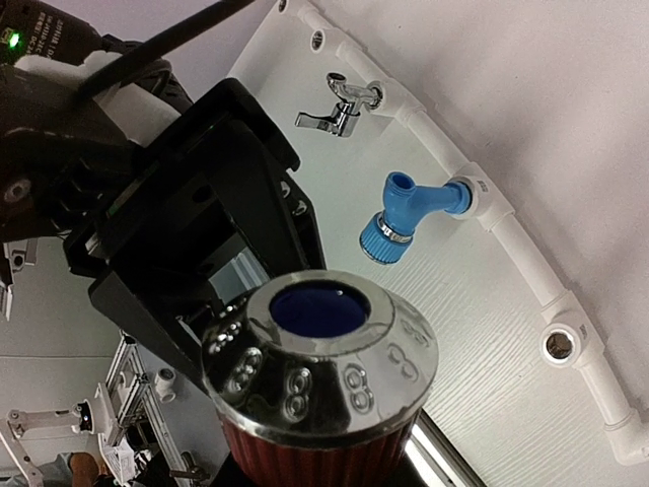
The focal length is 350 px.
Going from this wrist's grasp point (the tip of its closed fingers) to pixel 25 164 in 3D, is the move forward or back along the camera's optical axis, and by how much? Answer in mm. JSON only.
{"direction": "back", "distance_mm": 42}

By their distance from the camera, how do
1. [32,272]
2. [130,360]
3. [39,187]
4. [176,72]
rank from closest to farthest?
[39,187]
[176,72]
[130,360]
[32,272]

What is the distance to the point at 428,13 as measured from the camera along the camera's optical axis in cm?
37.6

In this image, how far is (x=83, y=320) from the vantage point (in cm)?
163.4

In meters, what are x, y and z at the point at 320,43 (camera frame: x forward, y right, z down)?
(0.425, 0.005, -0.275)

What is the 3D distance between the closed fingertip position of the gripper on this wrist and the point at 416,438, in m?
0.290

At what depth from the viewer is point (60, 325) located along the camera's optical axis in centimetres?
154.4

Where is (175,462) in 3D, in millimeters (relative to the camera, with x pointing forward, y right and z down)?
(616, -307, 473)

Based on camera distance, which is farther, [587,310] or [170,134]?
[587,310]

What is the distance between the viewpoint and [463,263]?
0.326 m

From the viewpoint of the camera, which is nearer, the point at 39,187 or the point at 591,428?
the point at 39,187

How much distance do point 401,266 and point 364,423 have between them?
335mm

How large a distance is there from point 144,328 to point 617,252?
348mm

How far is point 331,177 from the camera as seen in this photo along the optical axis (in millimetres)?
447

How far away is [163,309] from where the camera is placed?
0.383 ft

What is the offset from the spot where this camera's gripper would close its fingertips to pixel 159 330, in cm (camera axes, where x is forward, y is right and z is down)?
(1.6, -5.6, -2.2)

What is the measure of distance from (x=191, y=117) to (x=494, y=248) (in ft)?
0.966

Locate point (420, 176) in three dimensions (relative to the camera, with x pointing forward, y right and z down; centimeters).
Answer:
(36.7, 11.3, -7.5)

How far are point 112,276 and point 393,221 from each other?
0.619ft

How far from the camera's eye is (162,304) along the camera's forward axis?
0.396ft

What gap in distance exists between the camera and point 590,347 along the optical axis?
213 mm

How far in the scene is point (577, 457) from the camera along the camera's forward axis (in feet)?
0.718

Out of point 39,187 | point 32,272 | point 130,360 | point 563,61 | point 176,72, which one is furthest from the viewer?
point 32,272

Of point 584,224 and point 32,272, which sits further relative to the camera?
point 32,272

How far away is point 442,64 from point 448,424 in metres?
0.402

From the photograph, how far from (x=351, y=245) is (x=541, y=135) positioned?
247 mm

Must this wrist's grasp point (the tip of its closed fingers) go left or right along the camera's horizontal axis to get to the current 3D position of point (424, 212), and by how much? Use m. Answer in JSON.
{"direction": "right", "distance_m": 0.076}
